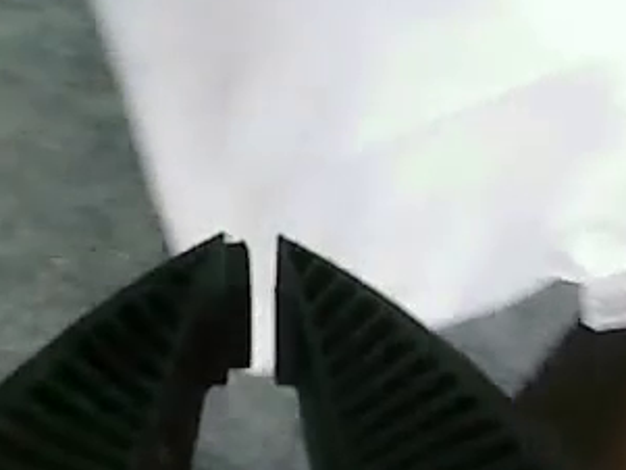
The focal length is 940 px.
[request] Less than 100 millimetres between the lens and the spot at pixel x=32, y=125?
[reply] no
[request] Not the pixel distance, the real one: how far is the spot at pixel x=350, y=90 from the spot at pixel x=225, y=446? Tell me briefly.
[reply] Just about 113 millimetres.
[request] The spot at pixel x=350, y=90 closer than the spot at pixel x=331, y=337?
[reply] no
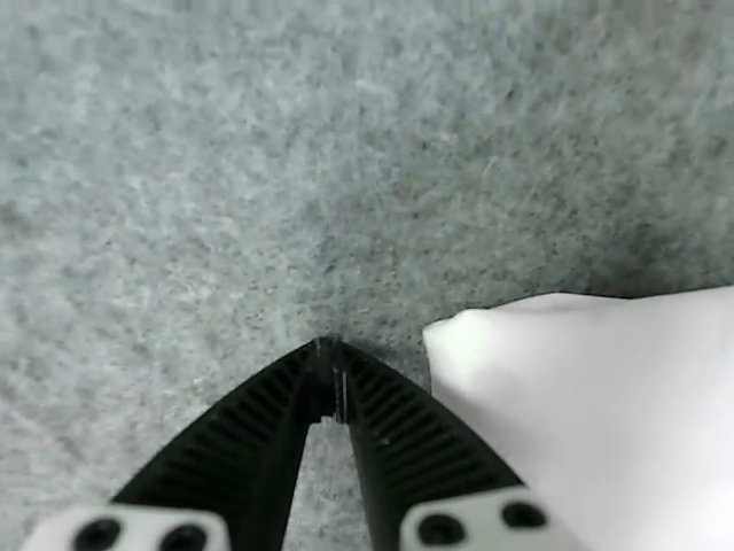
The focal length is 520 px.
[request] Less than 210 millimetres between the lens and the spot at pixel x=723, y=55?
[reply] yes
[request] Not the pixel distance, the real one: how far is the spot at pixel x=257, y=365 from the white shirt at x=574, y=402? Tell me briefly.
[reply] Just about 74 millimetres.
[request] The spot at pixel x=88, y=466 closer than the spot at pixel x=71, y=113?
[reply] no
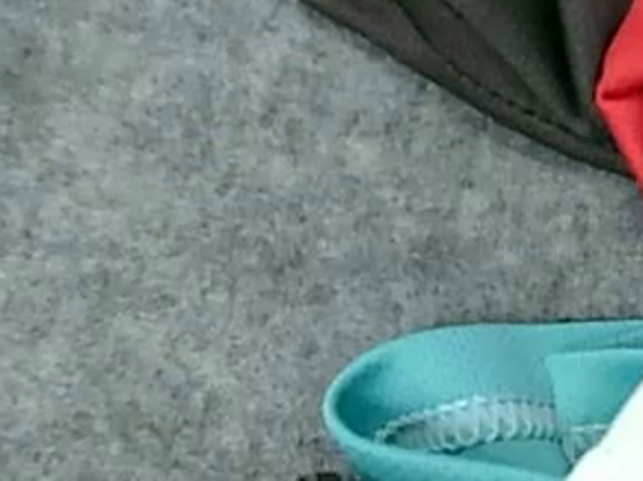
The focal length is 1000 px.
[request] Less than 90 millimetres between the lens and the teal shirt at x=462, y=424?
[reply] no
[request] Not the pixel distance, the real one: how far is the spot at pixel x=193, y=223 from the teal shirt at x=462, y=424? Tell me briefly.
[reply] Just about 49 millimetres.
